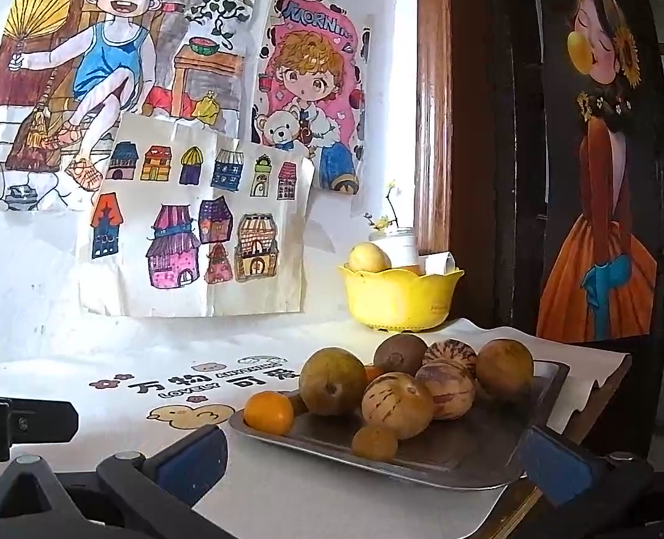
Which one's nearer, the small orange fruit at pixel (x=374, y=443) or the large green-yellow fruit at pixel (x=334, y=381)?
small orange fruit
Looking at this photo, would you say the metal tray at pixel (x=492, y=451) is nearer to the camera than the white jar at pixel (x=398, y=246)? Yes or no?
Yes
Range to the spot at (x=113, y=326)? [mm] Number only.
531
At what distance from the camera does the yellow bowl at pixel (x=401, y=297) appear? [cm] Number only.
68
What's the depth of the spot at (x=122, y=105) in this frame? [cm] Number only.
52
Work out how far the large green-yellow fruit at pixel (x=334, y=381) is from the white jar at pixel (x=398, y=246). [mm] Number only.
428
